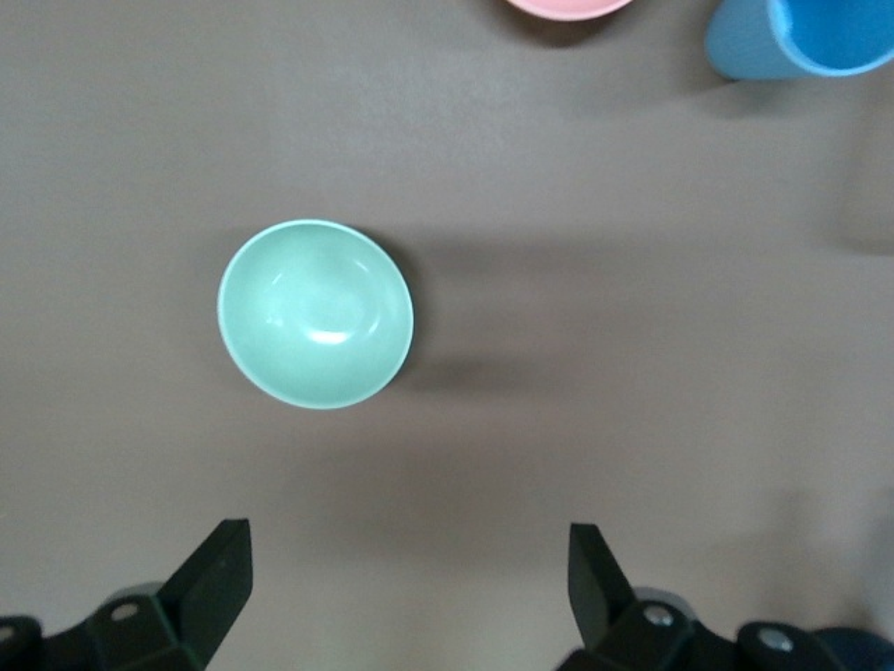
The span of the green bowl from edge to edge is 13.5 centimetres.
